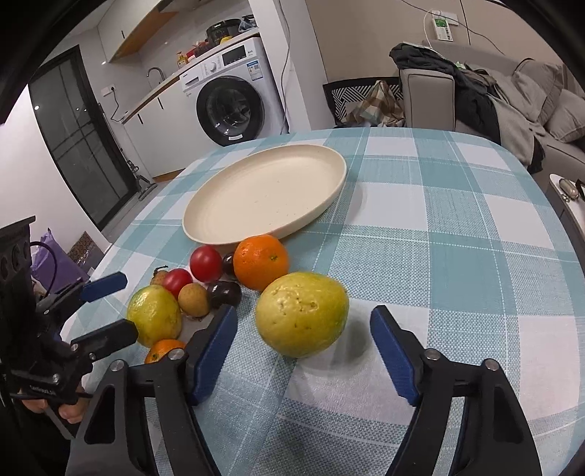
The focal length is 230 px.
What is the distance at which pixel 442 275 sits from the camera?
0.140 metres

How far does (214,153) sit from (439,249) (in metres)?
0.520

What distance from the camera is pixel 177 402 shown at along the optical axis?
48 mm

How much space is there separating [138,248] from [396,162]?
1.292 ft

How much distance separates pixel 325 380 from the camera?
11.6 centimetres

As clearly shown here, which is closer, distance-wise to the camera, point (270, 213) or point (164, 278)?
point (164, 278)

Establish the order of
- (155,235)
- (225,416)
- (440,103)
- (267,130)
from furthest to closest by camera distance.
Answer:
(267,130), (440,103), (155,235), (225,416)

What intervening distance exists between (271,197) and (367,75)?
150.1 centimetres

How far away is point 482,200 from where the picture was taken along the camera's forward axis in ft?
0.574

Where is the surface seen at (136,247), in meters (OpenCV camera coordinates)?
(-0.263, -0.009, 0.284)

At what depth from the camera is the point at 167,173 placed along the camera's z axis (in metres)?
1.839

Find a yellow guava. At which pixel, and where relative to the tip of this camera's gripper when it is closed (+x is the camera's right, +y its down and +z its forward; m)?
[302,313], offset (-0.001, -0.009, -0.028)

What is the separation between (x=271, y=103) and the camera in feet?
3.232

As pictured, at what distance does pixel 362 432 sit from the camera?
8.9cm

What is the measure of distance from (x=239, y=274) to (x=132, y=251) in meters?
0.260

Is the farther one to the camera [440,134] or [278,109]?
[278,109]

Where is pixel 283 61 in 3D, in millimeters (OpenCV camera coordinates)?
(-96, -950, 803)

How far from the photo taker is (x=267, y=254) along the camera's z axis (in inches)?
5.90
